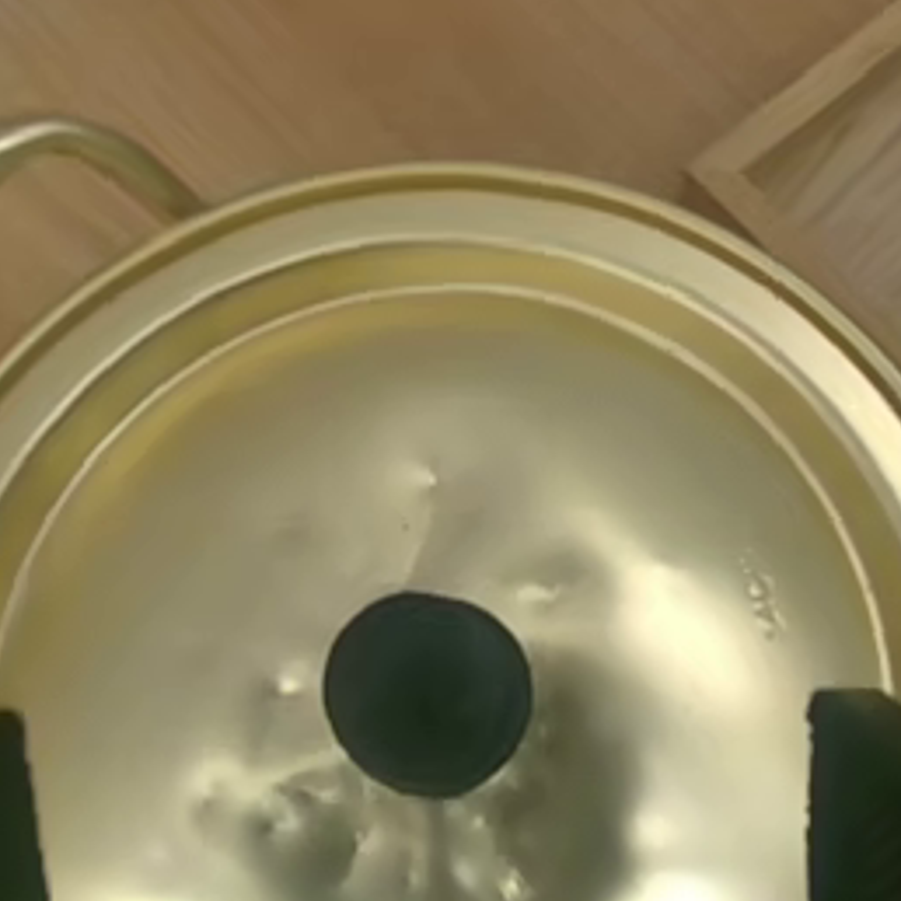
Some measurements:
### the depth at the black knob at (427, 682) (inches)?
About 6.5 in from the camera.

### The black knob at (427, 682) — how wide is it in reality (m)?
The black knob at (427, 682): about 0.027 m.

